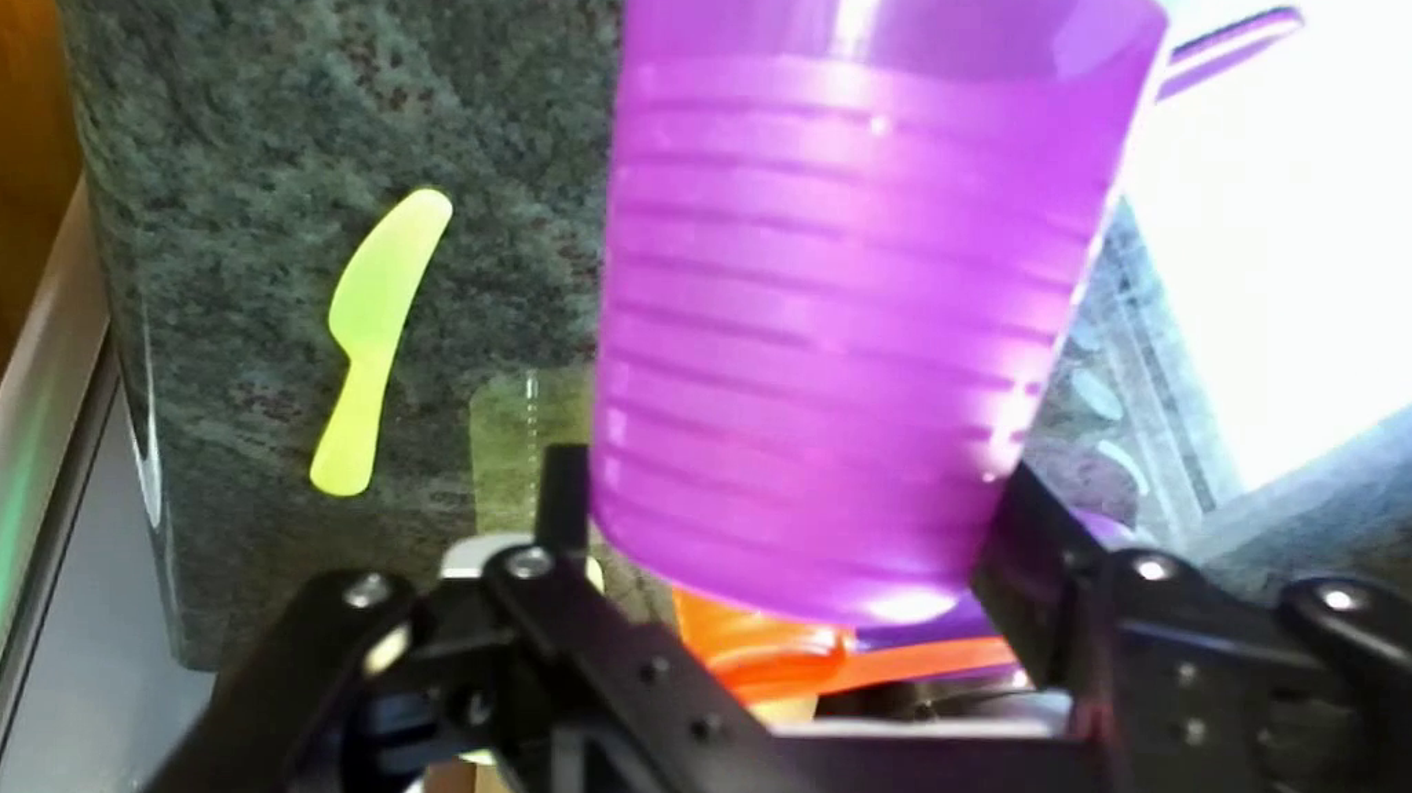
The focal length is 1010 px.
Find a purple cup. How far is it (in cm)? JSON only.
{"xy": [832, 269], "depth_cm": 11.8}
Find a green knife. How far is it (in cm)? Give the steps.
Location: (378, 337)
Opposite edges: (327, 325), (398, 347)
Span in pixels = √((398 − 327)² + (347 − 325)²) = 74 px
Real span ≈ 2.3 cm
Distance from the camera = focal length × real span ÷ span in pixels = 1010 × 2.3 ÷ 74 = 31.4 cm
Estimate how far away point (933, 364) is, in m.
0.12
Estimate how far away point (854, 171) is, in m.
0.11
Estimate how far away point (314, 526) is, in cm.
44.4
